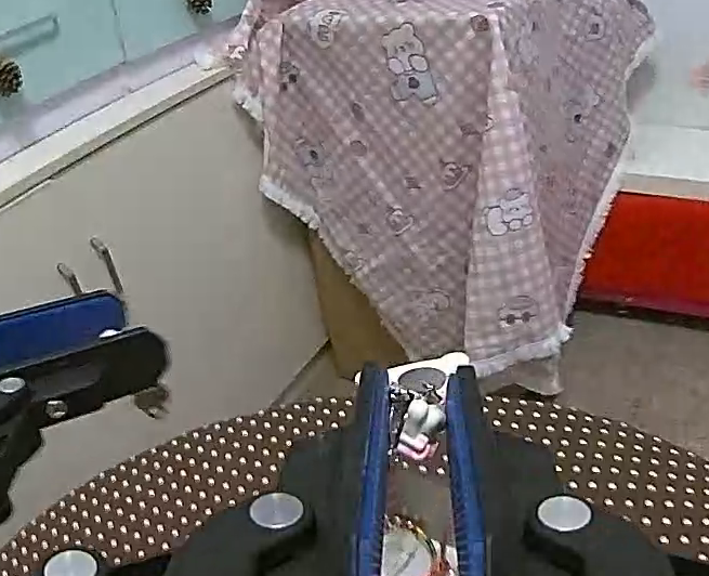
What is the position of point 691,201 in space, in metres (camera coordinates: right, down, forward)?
(0.703, -0.170, 1.267)

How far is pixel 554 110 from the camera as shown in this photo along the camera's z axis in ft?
3.558

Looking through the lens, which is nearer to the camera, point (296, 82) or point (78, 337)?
point (78, 337)

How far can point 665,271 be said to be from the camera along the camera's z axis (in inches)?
53.28

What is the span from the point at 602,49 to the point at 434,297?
1.979ft

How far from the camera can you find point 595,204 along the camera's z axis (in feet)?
4.307

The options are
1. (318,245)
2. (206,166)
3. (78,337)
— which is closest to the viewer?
(78,337)

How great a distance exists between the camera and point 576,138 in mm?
1205

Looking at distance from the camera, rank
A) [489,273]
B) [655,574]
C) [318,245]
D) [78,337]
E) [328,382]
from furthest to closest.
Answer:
[328,382], [318,245], [489,273], [78,337], [655,574]

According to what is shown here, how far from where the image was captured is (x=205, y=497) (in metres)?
0.419

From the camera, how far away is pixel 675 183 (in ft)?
4.225

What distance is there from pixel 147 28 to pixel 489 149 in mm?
596

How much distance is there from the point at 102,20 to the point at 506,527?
3.436 feet

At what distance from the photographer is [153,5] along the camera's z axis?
3.313ft

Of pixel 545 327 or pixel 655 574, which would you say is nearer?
pixel 655 574

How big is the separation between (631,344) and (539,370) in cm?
36.1

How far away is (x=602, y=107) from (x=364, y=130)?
0.524 metres

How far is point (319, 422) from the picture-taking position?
1.506 feet

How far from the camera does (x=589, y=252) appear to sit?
4.446 ft

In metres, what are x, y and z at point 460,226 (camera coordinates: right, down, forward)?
(0.170, -0.098, 1.064)

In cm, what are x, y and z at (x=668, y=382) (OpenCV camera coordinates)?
(67.0, 21.7, 132.4)

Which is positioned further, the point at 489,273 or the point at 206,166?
the point at 206,166

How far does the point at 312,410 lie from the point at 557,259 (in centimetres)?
78.2
